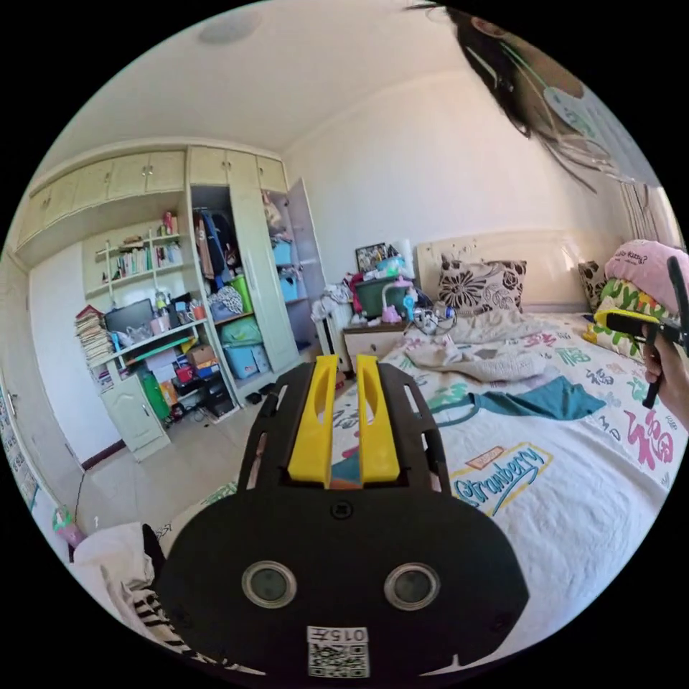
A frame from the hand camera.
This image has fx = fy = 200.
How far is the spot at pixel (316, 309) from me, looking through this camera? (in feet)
5.2

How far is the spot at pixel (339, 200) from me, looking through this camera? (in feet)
5.3

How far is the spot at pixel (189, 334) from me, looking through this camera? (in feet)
4.6

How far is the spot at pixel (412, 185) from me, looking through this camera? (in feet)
4.1

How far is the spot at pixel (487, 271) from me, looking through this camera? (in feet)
3.1

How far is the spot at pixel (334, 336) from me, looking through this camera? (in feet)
5.2

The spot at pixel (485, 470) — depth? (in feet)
0.8

